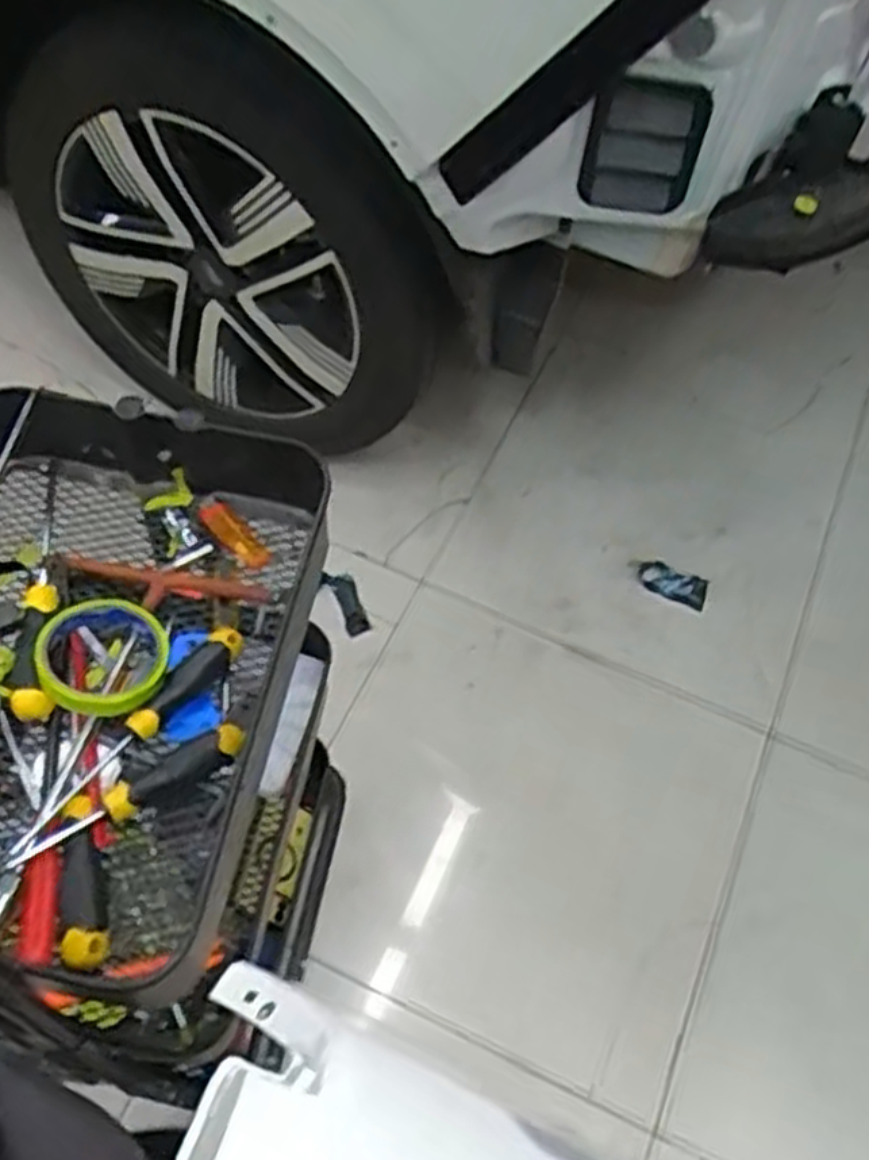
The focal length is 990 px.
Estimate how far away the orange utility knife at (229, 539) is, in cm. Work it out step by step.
Opposite edges: (205, 502), (263, 567)
Real span across the view ≈ 7.4 cm
Span in the image = √((263 − 205)² + (567 − 502)²) = 87 px
Depth = focal length × real span ÷ span in the image = 990 × 7.4 ÷ 87 = 84.2 cm
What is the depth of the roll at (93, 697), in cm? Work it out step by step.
Opposite edges: (32, 657), (168, 657)
Real span across the view ≈ 10.1 cm
Span in the image = 168 − 32 = 136 px
Depth = focal length × real span ÷ span in the image = 990 × 10.1 ÷ 136 = 73.5 cm
